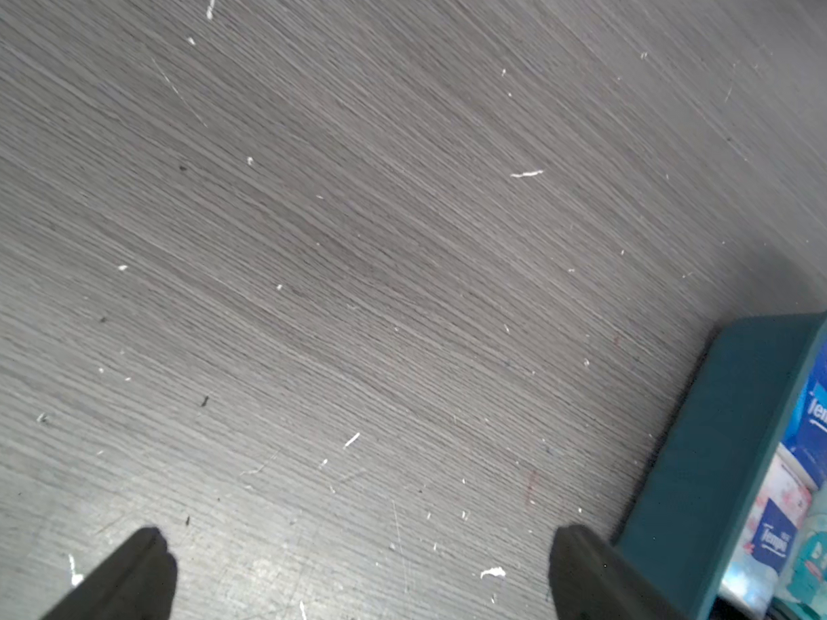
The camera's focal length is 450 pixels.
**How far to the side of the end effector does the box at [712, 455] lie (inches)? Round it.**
Laterally, the box at [712, 455] lies away from the gripper tips by 8 inches to the right.

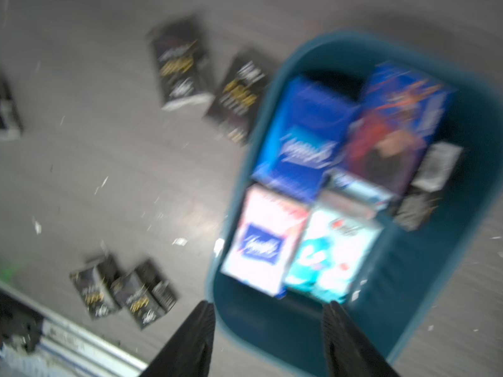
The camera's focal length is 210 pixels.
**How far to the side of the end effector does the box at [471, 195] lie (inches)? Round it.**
Laterally, the box at [471, 195] lies away from the gripper tips by 5 inches to the right.

